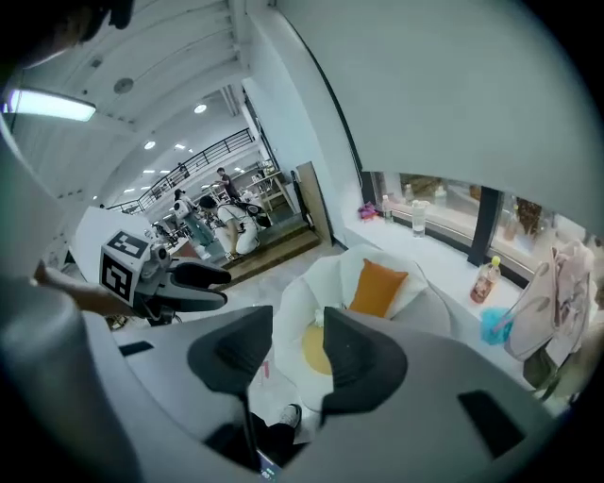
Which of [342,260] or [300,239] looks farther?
[300,239]

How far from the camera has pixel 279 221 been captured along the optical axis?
2636mm

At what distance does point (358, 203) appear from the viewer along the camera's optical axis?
1.238 meters

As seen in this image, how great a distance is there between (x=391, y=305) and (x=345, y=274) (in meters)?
0.299

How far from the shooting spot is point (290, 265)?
184.3 cm

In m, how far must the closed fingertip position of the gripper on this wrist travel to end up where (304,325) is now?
0.806

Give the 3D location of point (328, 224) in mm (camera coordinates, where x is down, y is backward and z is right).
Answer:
(-189, -1712, 350)

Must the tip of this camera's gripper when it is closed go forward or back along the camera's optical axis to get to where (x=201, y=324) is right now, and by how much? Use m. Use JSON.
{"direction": "back", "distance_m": 0.055}

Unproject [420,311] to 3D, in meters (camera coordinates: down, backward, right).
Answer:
(0.308, -0.462, 0.511)

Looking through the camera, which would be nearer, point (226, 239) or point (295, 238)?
point (226, 239)

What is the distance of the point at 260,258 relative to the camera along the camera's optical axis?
2.044m

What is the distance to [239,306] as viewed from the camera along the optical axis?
157.9 cm

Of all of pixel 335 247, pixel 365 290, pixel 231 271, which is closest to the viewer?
pixel 365 290

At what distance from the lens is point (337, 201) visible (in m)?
1.214

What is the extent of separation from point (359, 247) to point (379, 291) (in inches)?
11.56

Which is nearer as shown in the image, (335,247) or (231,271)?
(335,247)

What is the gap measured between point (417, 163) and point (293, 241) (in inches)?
69.65

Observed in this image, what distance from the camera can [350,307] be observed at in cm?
68.5

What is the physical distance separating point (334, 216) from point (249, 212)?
1.172 m

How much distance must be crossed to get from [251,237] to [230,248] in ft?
1.212

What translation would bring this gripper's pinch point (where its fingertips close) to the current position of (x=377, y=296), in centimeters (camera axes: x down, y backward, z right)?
(20.2, -45.9, 35.3)

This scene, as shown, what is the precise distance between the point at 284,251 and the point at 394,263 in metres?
1.541

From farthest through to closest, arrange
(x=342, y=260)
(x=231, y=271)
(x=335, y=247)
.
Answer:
(x=231, y=271), (x=335, y=247), (x=342, y=260)

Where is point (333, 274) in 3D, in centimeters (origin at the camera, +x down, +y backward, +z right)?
(21.5, -83.7, 20.2)

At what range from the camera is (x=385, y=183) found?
46.32 inches

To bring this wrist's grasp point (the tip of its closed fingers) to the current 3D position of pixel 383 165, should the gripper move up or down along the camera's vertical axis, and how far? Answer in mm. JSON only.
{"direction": "up", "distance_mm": 558}

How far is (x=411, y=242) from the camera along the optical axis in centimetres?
76.8
